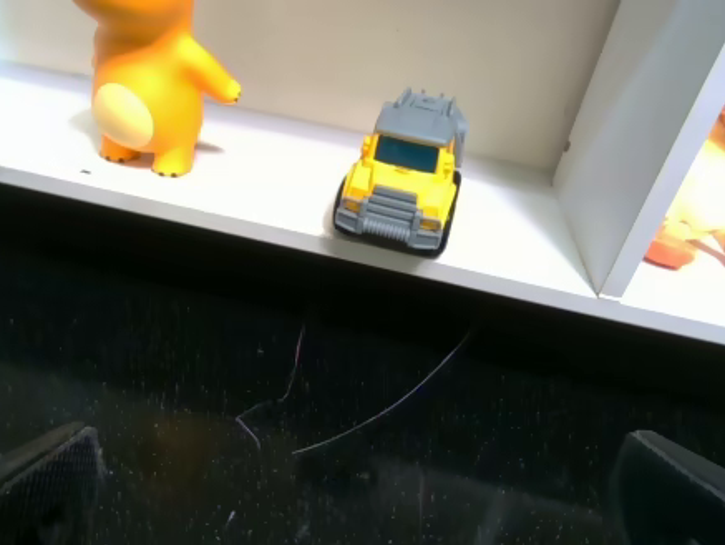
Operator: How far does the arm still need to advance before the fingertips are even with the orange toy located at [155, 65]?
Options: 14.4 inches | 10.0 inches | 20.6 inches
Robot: 10.0 inches
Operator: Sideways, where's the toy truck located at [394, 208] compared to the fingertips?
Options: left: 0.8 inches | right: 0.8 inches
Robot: right: 0.8 inches
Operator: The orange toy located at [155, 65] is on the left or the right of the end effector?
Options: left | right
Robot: left
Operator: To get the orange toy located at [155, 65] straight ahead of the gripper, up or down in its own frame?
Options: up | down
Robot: up
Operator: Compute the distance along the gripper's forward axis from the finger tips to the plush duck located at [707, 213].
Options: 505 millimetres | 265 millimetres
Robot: 265 millimetres
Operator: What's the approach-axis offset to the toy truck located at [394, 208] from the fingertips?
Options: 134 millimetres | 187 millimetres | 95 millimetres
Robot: 187 millimetres
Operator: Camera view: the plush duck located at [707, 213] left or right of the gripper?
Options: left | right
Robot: right
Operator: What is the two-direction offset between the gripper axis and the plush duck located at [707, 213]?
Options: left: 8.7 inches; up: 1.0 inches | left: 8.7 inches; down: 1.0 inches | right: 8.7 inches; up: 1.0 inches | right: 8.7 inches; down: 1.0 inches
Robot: right: 8.7 inches; down: 1.0 inches
